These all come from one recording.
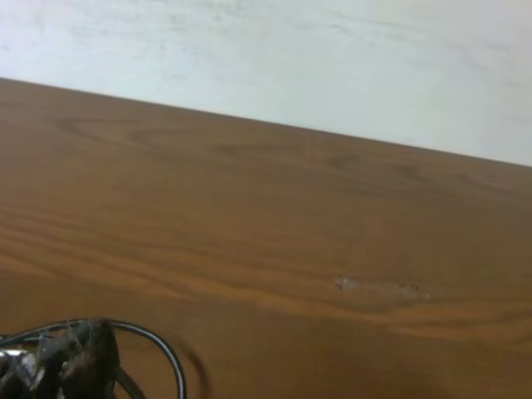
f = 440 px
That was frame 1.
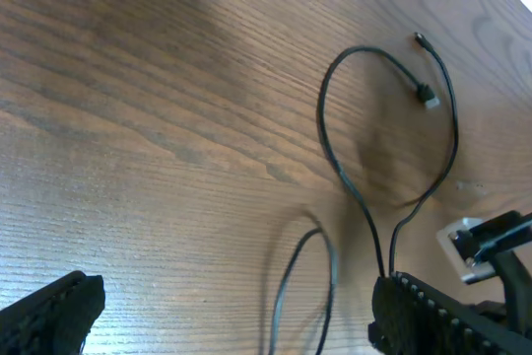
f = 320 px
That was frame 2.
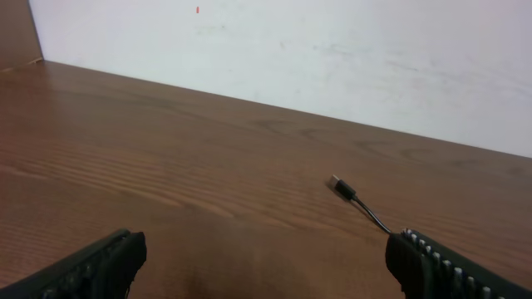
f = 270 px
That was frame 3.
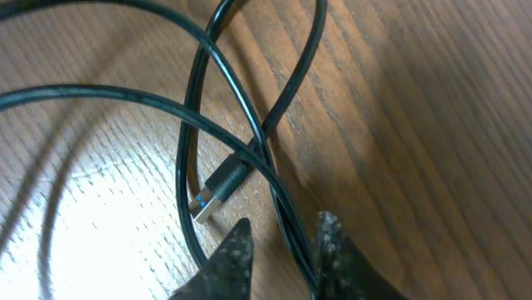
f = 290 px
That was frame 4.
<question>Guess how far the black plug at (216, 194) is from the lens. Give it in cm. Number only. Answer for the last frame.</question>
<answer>11.8</answer>
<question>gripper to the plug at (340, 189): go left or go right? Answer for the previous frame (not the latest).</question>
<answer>right</answer>
